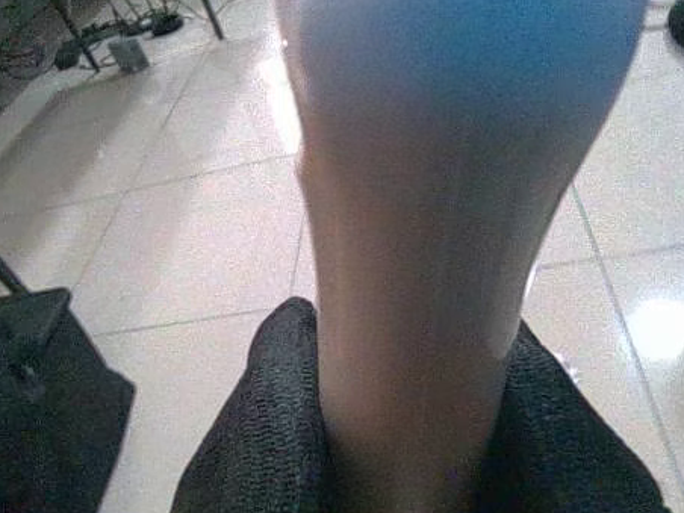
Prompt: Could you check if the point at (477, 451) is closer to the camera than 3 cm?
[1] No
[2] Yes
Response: [1] No

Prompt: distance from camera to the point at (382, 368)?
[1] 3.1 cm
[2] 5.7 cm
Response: [2] 5.7 cm

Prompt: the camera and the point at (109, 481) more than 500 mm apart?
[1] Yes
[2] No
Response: [1] Yes

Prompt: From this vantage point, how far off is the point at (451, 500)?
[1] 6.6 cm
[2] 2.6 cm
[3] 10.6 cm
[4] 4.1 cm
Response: [1] 6.6 cm

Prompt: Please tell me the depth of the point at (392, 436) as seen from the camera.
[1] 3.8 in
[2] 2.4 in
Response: [2] 2.4 in

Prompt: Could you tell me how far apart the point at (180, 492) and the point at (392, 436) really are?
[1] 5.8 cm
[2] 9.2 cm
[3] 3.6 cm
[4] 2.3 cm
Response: [4] 2.3 cm

